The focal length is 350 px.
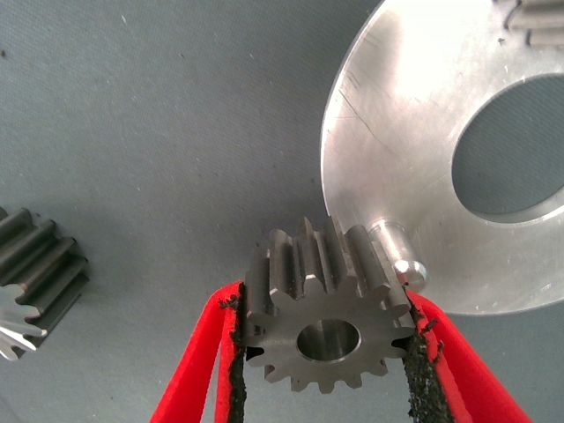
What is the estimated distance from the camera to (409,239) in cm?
12.3

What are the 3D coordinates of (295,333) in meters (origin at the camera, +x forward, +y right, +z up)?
(0.082, 0.002, -0.028)

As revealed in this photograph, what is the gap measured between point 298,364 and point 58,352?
142 mm

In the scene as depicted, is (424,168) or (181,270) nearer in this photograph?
(424,168)

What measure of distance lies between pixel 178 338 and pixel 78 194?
0.079 m

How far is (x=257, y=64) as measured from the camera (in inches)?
4.22

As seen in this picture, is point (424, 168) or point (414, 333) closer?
point (414, 333)

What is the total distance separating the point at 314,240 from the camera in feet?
0.293

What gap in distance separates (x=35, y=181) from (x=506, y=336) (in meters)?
0.210

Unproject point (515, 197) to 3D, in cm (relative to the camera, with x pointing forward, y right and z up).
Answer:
(12.7, 8.5, 0.7)

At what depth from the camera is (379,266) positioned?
0.081 metres

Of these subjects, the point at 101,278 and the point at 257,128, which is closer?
the point at 257,128

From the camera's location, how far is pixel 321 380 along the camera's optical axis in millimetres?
91

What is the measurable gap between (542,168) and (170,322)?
0.535ft

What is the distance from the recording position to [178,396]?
6.0cm

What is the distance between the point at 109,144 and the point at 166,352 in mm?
103

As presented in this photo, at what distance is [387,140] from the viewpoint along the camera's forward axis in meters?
0.112

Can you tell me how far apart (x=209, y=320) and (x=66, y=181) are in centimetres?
8.8

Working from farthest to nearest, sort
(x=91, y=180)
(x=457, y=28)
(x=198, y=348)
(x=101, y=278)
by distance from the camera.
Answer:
(x=101, y=278) → (x=91, y=180) → (x=457, y=28) → (x=198, y=348)

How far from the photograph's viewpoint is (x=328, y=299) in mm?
77

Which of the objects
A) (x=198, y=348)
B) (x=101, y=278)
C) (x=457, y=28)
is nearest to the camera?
(x=198, y=348)

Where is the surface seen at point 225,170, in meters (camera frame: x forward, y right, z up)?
(0.123, -0.022, 0.016)

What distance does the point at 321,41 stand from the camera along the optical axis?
104mm
